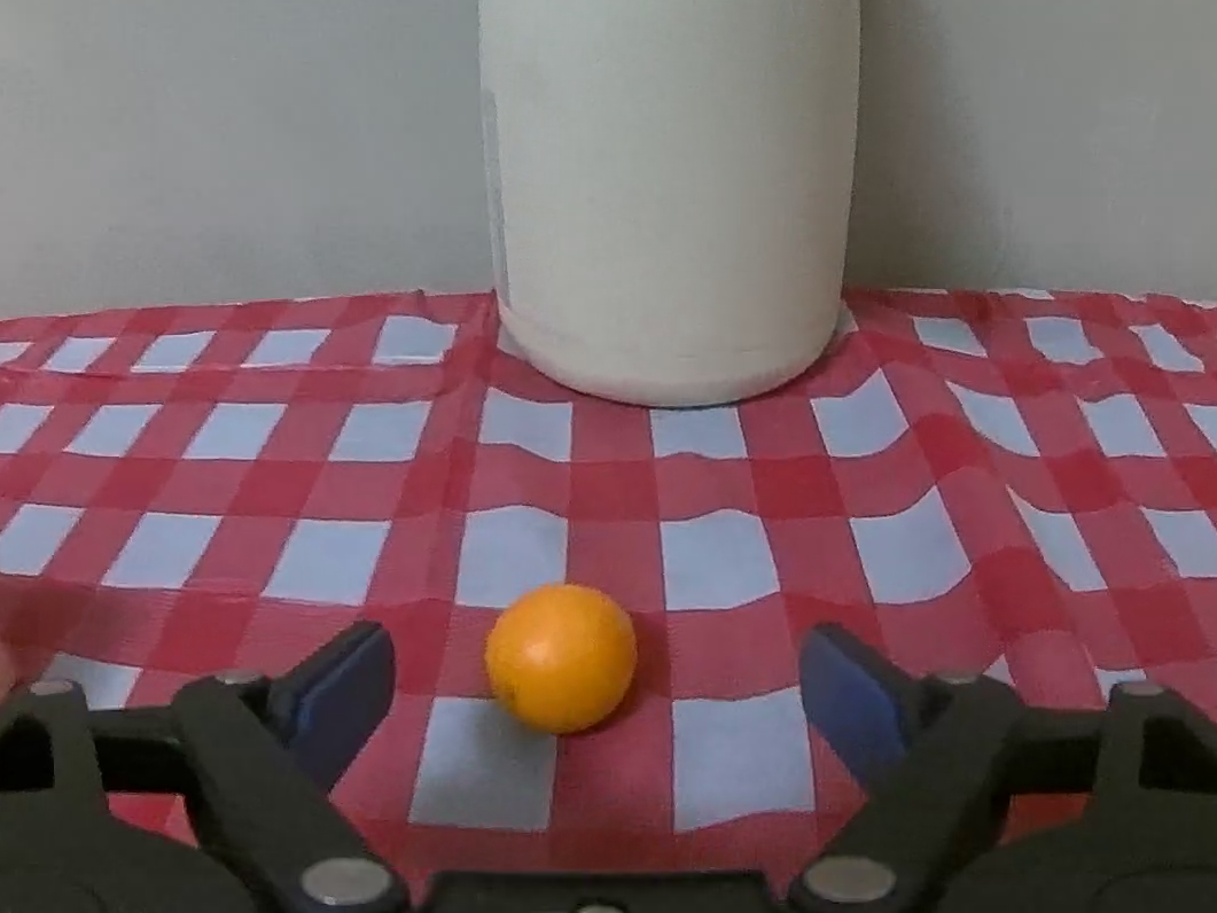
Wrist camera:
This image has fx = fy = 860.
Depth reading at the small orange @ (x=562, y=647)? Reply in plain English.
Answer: Relative to the camera, the small orange @ (x=562, y=647) sits at a depth of 17.2 cm.
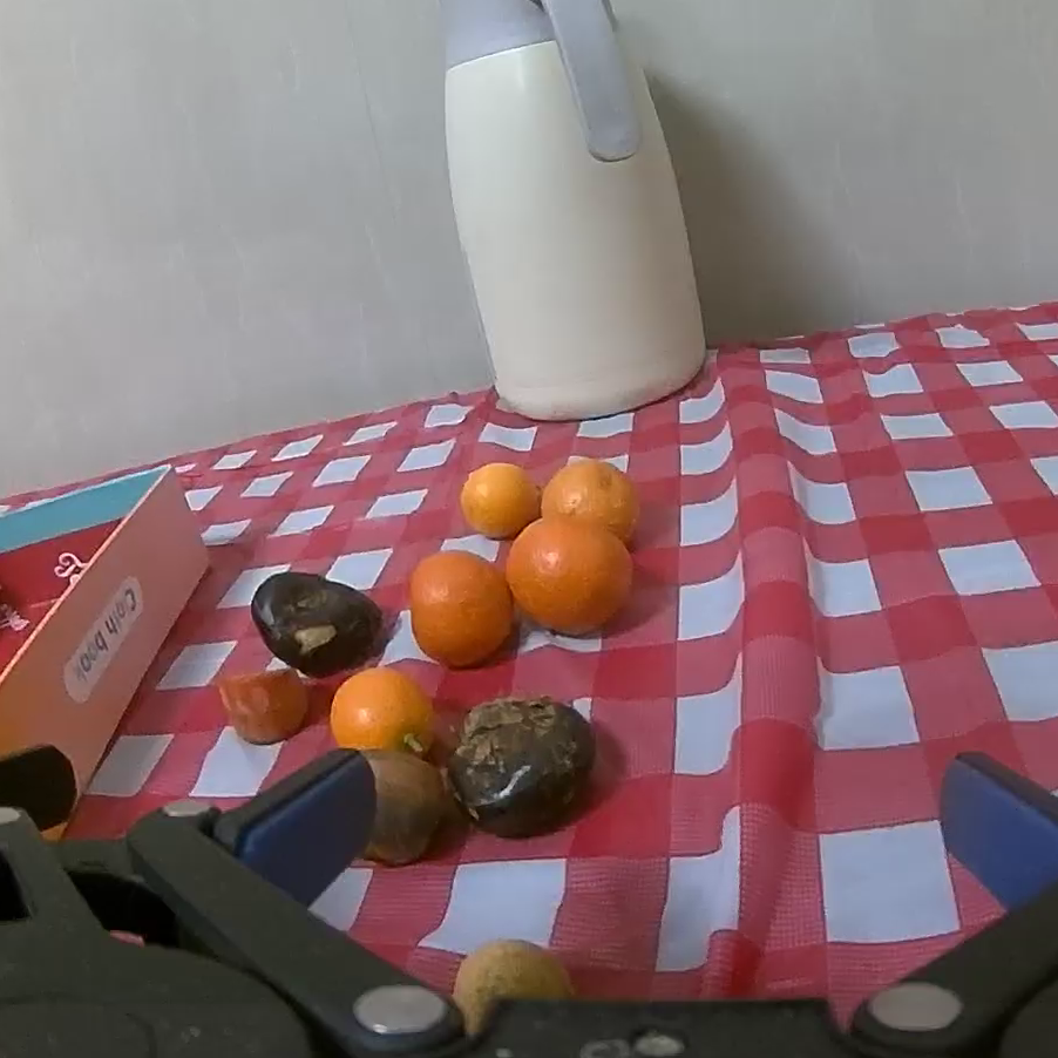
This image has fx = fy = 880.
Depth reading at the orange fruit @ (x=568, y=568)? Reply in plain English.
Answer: Relative to the camera, the orange fruit @ (x=568, y=568) sits at a depth of 28.6 cm.
